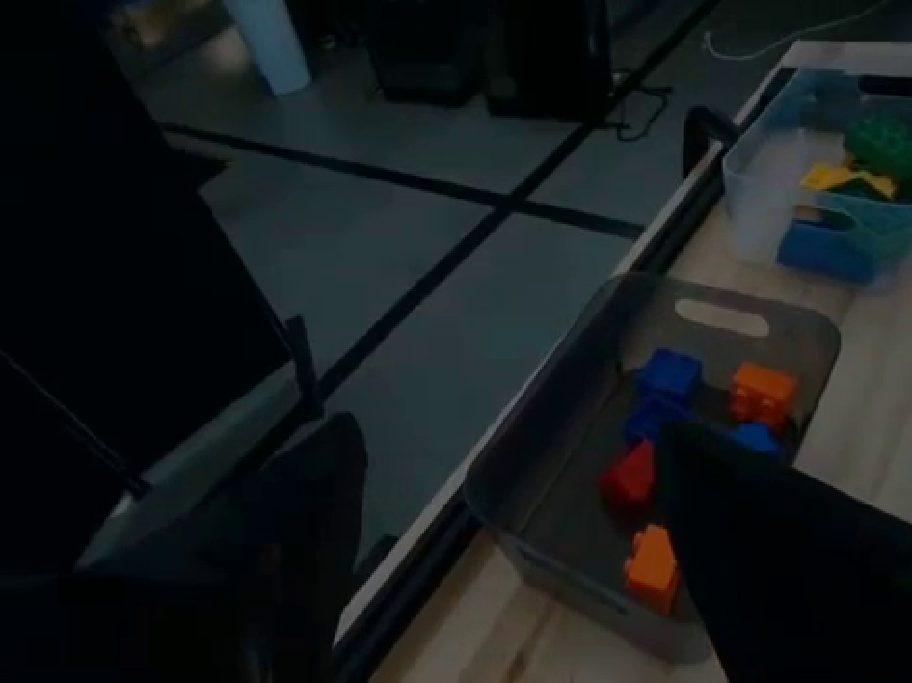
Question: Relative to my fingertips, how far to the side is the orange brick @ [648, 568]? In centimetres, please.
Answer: 8.3 cm to the right

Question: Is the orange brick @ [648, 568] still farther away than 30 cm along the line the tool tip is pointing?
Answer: no

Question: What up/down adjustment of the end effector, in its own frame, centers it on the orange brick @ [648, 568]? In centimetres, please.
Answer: 15.9 cm down

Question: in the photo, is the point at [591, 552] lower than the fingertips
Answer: yes

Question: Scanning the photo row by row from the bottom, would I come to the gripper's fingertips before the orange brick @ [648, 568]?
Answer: no

